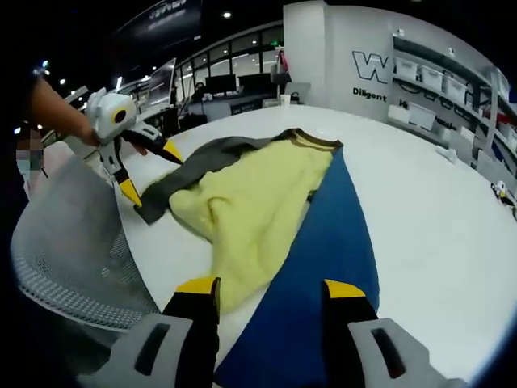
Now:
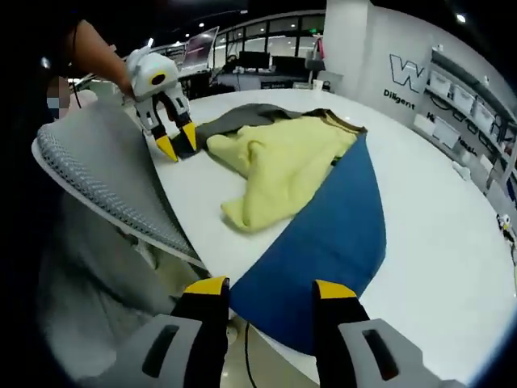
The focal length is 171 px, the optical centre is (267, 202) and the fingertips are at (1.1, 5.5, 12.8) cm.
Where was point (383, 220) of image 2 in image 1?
[371, 251]
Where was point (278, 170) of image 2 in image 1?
[245, 228]
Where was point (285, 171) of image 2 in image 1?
[254, 227]
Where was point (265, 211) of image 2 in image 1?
[231, 290]
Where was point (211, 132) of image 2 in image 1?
[173, 187]
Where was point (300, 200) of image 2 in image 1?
[272, 265]
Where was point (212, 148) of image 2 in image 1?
[175, 209]
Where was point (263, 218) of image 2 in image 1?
[231, 299]
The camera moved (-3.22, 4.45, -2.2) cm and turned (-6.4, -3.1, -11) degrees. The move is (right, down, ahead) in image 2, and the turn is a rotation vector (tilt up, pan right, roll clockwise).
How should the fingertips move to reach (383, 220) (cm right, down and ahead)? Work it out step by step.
Same point in image 1: (371, 251)
Lens distortion: too large to triangulate
Depth by eye: about 17.4 cm
Right of the camera: about 14.1 cm
Down from the camera: about 2.2 cm
From the fingertips = (right, down, depth) - fingertips = (14.1, 2.2, 17.4) - (1.1, 5.5, 12.8) = (13.0, -3.3, 4.6) cm
Would the fingertips close on that exact spot? no
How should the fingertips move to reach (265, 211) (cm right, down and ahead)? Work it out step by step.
Same point in image 1: (231, 290)
Lens distortion: too large to triangulate
Depth by eye: about 16.8 cm
Right of the camera = (x - centre x) * depth / focal length = (265 - 267) * 16.8 / 171 = -0.2 cm
Down from the camera = (y - centre y) * depth / focal length = (211 - 202) * 16.8 / 171 = 0.9 cm
From the fingertips = (right, down, depth) - fingertips = (-0.2, 0.9, 16.8) - (1.1, 5.5, 12.8) = (-1.3, -4.6, 4.0) cm
Would the fingertips close on that exact spot? no
